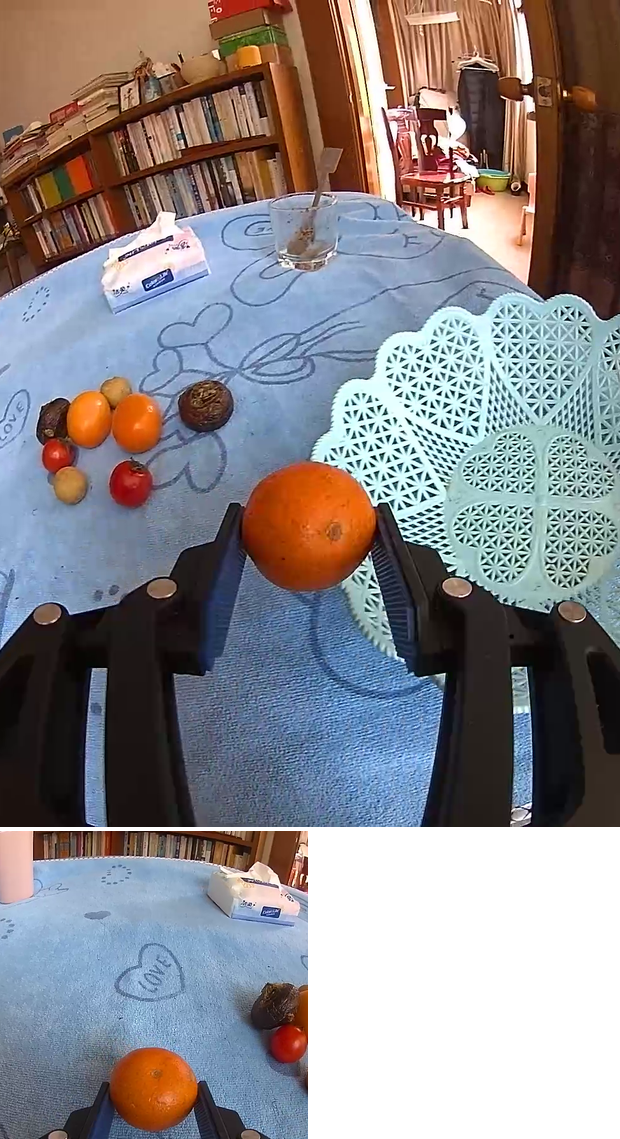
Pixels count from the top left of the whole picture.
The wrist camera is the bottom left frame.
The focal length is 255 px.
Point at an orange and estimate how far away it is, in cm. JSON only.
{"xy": [153, 1088], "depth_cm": 9.8}
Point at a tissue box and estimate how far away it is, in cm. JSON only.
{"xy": [254, 896], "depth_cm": 29.7}
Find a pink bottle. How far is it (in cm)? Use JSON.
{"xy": [13, 854], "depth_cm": 26.9}
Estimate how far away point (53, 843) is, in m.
1.44
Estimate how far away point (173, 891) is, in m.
0.36
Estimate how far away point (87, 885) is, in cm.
36.0
